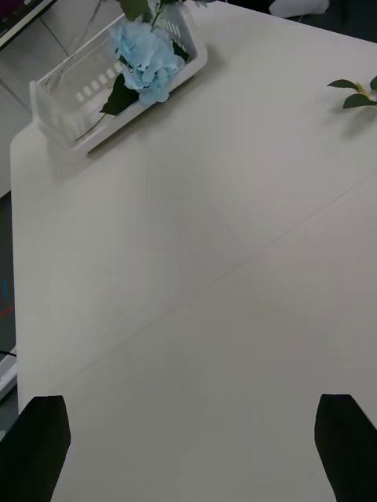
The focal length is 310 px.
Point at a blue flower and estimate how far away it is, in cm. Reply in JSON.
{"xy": [151, 63], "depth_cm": 58.6}
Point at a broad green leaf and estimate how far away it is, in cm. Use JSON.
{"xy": [355, 100], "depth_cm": 40.9}
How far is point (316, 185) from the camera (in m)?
0.39
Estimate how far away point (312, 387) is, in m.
0.28
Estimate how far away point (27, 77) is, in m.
2.10
